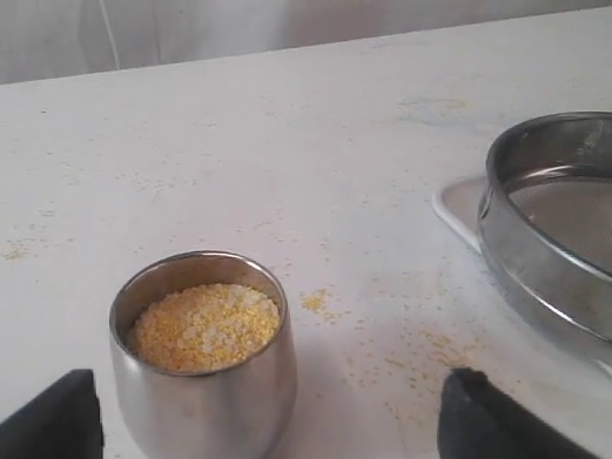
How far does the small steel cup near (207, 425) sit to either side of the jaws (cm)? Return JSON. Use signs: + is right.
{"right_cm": -2.2}
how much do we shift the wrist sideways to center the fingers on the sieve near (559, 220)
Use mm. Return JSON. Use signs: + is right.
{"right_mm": 189}
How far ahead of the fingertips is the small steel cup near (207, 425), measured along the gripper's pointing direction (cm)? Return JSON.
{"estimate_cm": 6.8}
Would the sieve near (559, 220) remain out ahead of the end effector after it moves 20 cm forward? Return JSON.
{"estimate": true}
